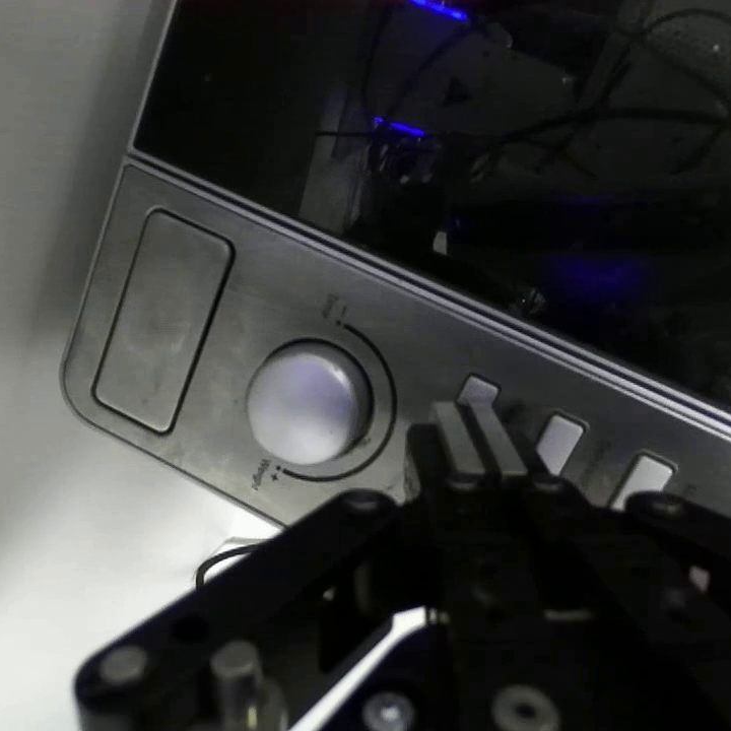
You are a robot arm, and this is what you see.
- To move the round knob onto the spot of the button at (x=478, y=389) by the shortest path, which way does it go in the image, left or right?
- right
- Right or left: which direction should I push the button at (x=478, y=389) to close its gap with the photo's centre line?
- left
